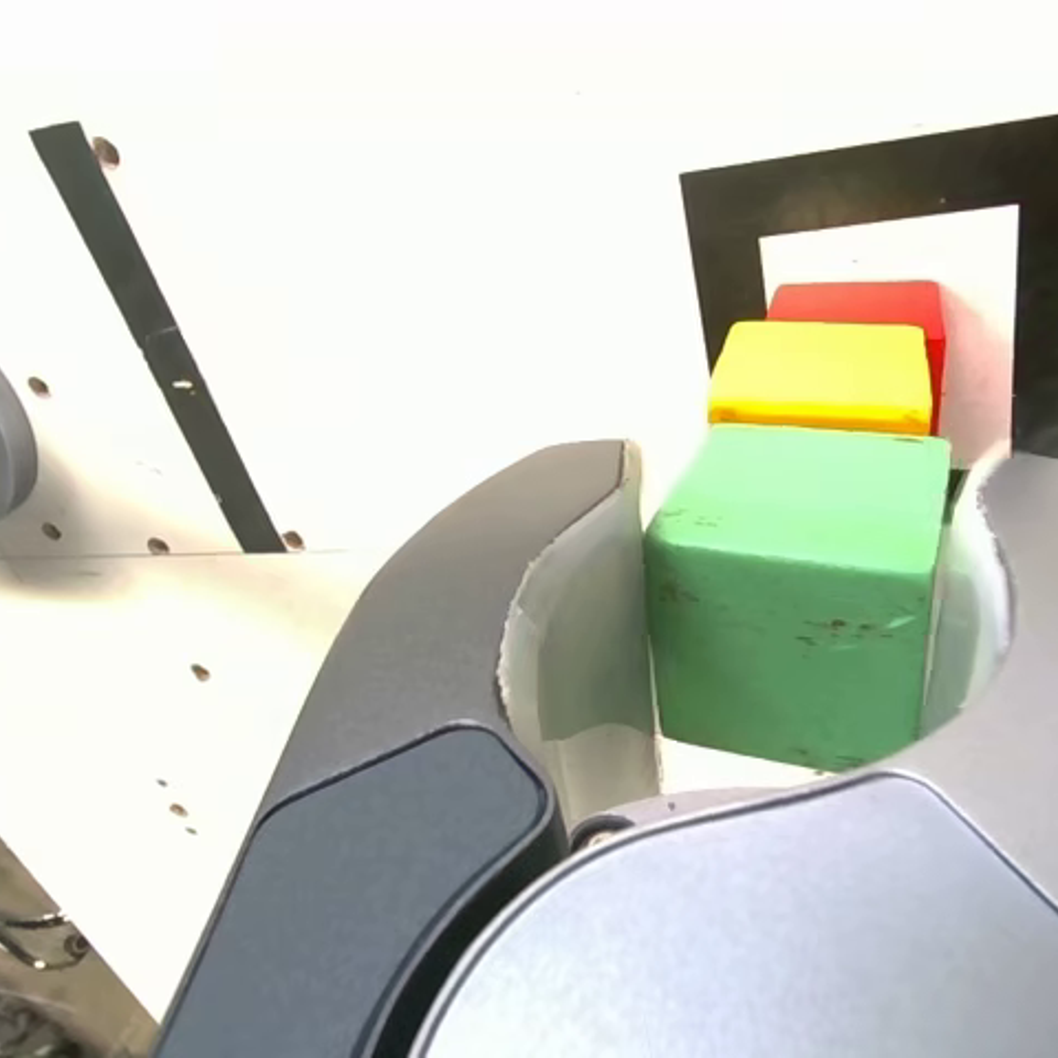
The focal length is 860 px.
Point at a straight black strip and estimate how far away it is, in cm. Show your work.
Position in the image: (144, 333)
Endpoints: (52, 126), (270, 552)
Size in pixels = sqrt((270 - 52)^2 + (552 - 126)^2) = 479 px
Physical size ≈ 15.0 cm
Distance = focal length * physical size / size in pixels = 860 * 15.0 / 479 = 26.9 cm
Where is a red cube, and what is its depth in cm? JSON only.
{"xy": [876, 305], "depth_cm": 20.7}
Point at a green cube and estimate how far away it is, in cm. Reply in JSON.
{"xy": [792, 622], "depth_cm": 11.6}
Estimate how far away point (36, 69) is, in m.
0.241
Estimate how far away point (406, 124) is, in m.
0.225
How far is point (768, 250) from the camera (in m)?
0.221
